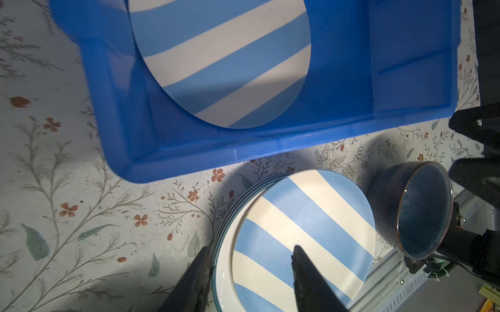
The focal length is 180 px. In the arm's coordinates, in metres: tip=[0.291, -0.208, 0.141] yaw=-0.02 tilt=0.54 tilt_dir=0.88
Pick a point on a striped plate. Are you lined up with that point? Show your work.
Striped plate: at (226, 52)
Going straight down, the gripper lands at: (211, 195)
Gap right in the image: about 0.016 m
Gap up in the image: about 0.154 m
Image right, in the arm's axes = (cos(yaw), sin(yaw)) = (cos(-0.02), sin(-0.02)) = (1.000, -0.020)
Image up, in the arm's axes = (-sin(yaw), cos(yaw)) = (0.020, 1.000)
Move = gap right * image right + gap up * image up = 0.016 * (1.000, -0.020) + 0.154 * (0.020, 1.000) = (0.019, 0.154) m
Goal = tip + move = (0.291, -0.208) + (0.019, 0.154) = (0.310, -0.054) m
Length of the move = sqrt(0.019^2 + 0.154^2) = 0.155 m
Lined up (within 0.02 m)? 0.155 >= 0.02, so no
